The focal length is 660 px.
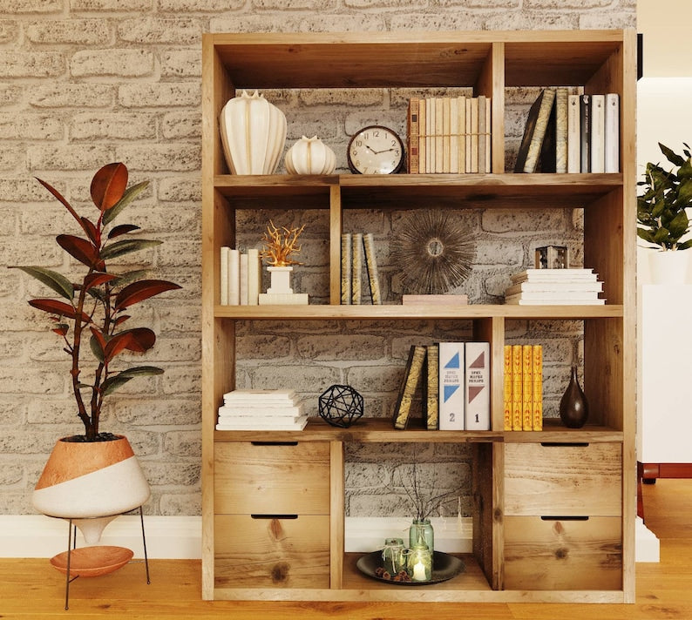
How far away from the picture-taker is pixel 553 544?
1.92 metres

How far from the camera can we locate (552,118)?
1977 mm

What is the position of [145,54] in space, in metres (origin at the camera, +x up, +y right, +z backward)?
(0.91, -0.72, -2.35)

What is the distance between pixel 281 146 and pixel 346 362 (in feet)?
2.61

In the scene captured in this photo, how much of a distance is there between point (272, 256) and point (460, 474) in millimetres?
1035

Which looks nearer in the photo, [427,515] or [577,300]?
[577,300]

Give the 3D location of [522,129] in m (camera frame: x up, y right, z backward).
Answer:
(0.64, 0.63, -2.34)

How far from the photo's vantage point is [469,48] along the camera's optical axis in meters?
1.96

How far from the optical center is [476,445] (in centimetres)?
226

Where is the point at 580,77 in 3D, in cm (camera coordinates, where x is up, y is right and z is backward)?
(79, 80, -223)

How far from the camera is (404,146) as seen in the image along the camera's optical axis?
2.19m

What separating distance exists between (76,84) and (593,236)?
1.89 m

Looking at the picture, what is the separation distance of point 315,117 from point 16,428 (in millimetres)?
1553

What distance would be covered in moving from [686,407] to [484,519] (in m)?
0.98

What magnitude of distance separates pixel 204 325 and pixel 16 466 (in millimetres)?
1031

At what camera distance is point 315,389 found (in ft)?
7.72

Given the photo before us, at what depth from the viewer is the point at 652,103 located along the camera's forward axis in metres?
4.07

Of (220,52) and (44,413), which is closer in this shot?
(220,52)

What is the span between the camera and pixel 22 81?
237 cm

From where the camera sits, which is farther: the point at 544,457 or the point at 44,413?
the point at 44,413

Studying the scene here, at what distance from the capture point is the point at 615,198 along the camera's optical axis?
6.44ft
